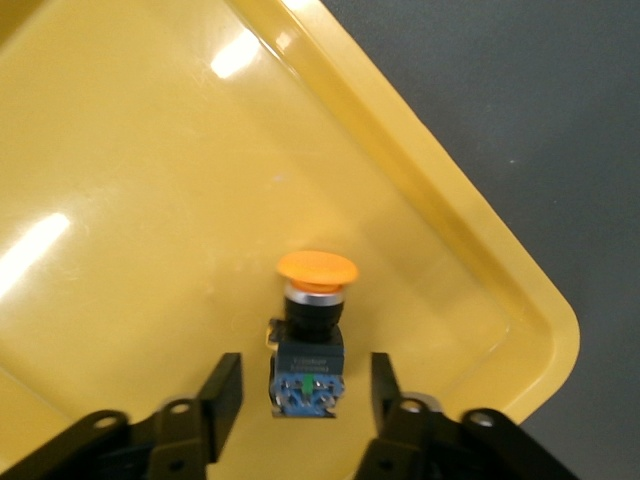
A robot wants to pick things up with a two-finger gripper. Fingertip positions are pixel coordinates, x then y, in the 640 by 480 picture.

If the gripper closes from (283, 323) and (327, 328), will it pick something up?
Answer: No

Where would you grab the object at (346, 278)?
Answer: [[249, 321], [359, 330]]

